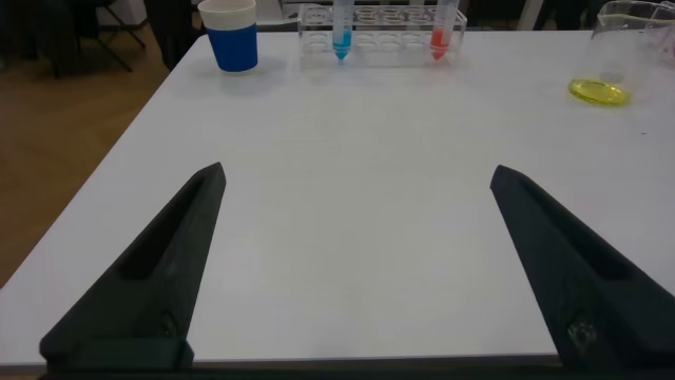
Can you tell how far the spot at <27, 88> is from the camera?
Approximately 2009 mm

What is the depth value of the spot at <404, 137>?
Approximately 388 mm

Is the spot at <324, 277> less than 100 mm out from the lens? True or false?
False

